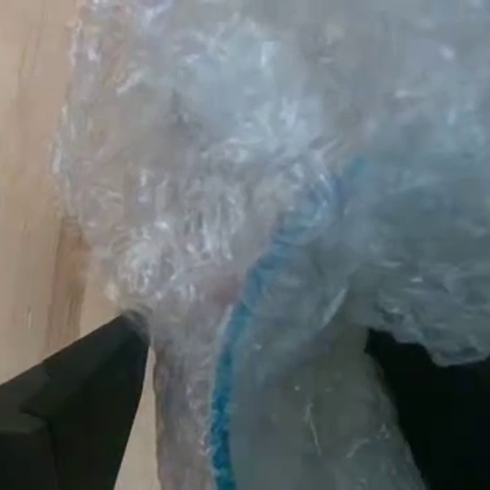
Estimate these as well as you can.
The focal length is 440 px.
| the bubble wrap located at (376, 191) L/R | Right. |
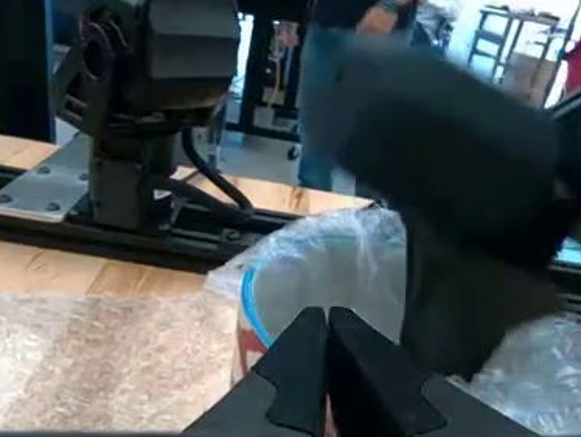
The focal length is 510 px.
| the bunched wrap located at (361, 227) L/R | Right. |
